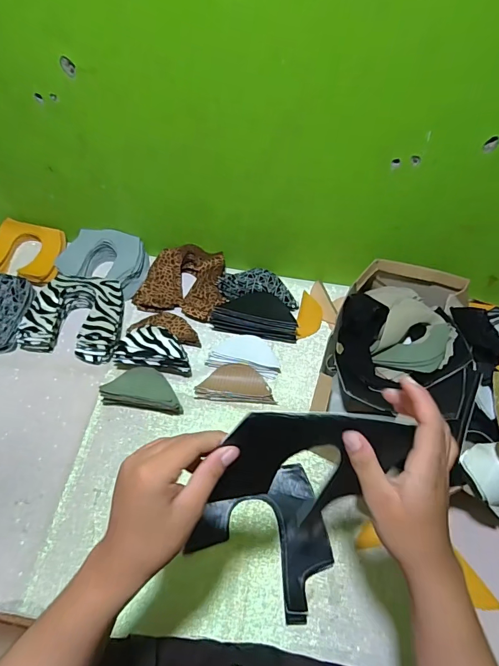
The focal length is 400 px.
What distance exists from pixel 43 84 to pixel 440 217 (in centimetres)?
59.6

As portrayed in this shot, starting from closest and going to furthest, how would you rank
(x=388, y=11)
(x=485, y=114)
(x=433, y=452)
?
1. (x=433, y=452)
2. (x=388, y=11)
3. (x=485, y=114)

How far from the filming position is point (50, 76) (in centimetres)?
53.8

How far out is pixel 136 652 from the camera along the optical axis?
1.366 feet

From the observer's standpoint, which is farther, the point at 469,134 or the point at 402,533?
the point at 469,134

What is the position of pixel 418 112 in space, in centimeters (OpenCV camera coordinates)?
(21.2, -27.6, 50.4)

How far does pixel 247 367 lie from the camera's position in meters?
0.65

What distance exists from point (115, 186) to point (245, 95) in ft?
0.91

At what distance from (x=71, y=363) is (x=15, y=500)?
0.22 m

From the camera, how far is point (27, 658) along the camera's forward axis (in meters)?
0.28

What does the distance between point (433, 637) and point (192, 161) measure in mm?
621

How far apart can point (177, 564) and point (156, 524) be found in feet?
1.00

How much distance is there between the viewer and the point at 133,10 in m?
0.47

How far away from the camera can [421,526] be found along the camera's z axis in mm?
289

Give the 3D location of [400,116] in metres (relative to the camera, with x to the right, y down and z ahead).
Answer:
(0.193, -0.276, 0.513)

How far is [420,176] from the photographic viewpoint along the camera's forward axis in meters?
0.56

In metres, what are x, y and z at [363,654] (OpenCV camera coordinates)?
(0.135, 0.379, 0.474)

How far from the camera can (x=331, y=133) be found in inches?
21.42

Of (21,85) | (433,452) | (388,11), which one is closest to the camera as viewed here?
(433,452)

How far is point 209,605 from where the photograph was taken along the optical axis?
499mm

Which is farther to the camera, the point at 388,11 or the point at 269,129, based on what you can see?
the point at 269,129

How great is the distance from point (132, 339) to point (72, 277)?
189 mm

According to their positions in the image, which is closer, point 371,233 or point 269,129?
point 269,129
